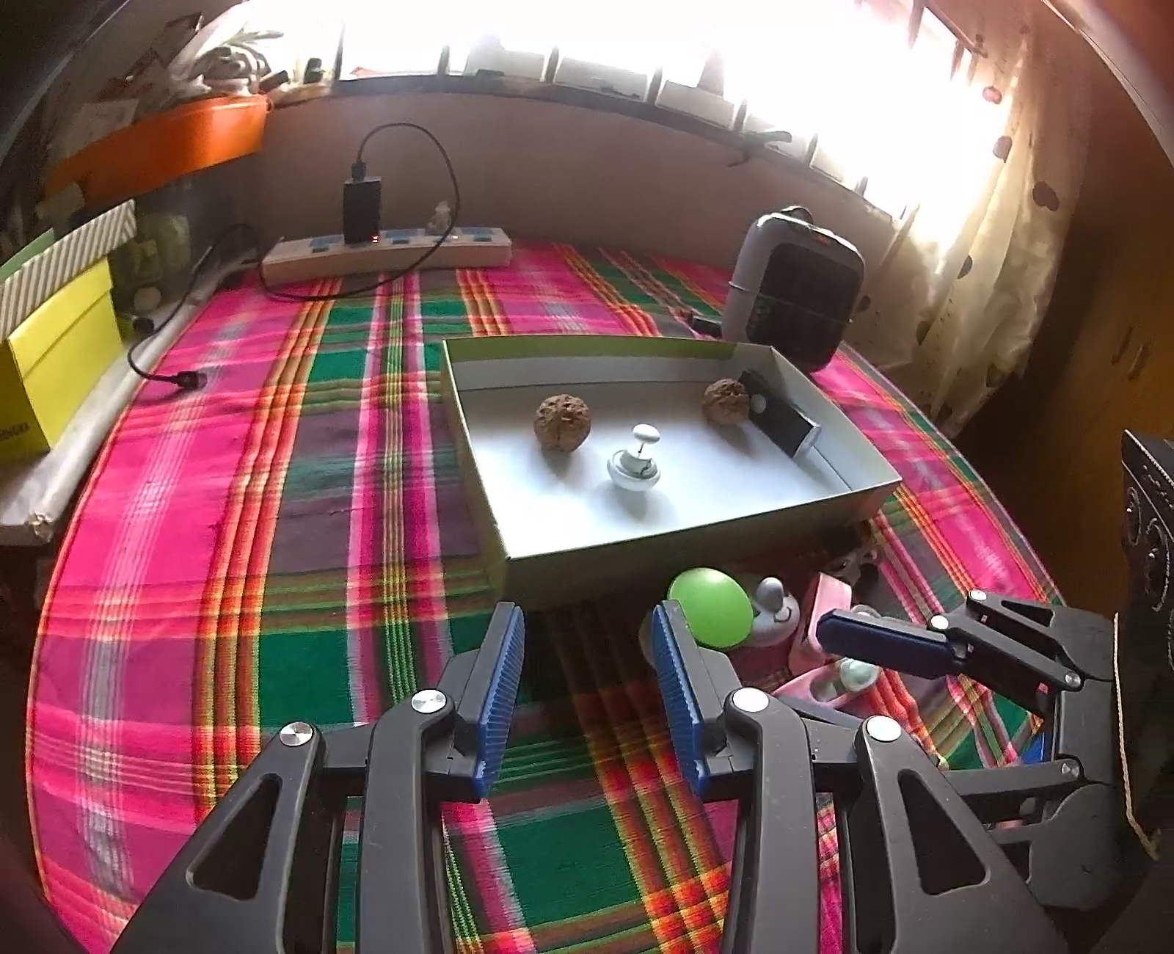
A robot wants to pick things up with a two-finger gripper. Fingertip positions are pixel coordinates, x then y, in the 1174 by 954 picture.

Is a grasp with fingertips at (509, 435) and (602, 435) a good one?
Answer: Yes

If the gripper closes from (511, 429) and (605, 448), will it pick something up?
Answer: Yes

